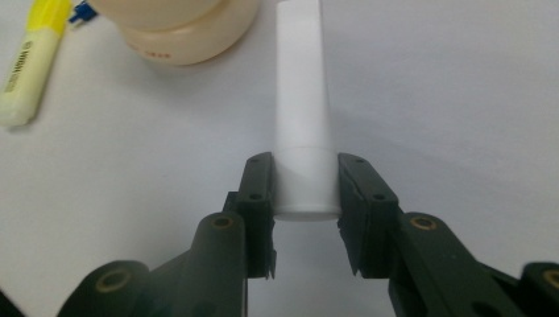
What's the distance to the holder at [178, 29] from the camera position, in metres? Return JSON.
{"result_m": 0.167}

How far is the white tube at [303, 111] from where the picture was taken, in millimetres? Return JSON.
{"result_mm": 84}

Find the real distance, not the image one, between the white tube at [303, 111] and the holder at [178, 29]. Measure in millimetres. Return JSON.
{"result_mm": 122}

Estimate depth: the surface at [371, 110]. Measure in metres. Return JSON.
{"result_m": 0.165}

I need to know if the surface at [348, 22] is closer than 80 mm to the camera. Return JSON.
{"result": false}

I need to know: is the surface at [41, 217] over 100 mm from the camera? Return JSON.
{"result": true}

